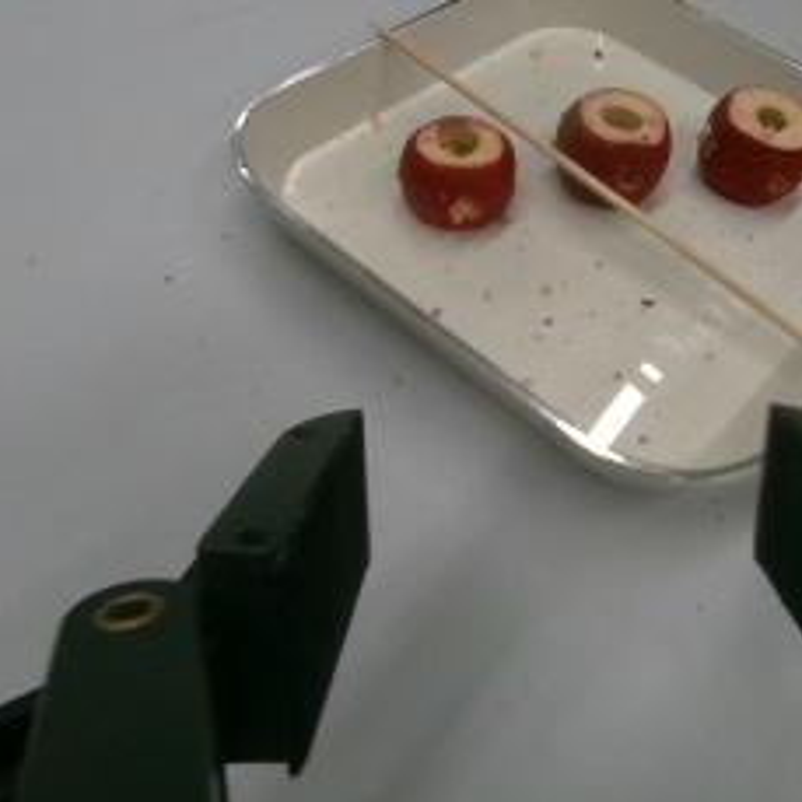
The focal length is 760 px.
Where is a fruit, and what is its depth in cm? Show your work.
Location: (761, 138)
Endpoints: (734, 201), (781, 92)
Size in pixels = sqrt((781 - 734)^2 + (201 - 92)^2) = 119 px
True size: about 3.3 cm
Distance = focal length * true size / size in pixels = 760 * 3.3 / 119 = 21.1 cm
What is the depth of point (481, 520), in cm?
15.2
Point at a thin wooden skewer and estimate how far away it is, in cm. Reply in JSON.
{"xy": [401, 43], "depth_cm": 21.1}
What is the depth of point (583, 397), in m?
0.168
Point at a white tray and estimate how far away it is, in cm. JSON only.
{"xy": [555, 302], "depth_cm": 18.3}
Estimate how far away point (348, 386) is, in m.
0.167
